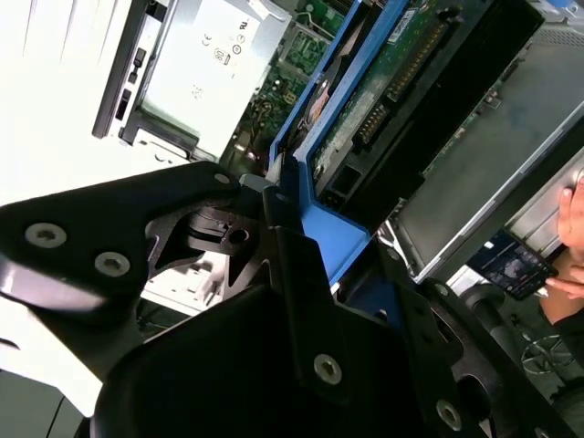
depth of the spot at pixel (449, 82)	11.0 cm
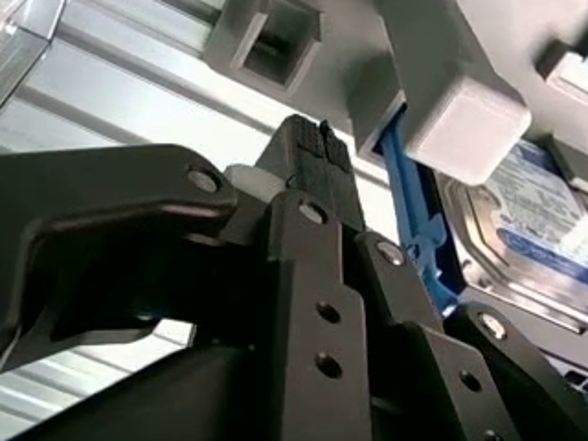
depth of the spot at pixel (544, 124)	36.4 cm
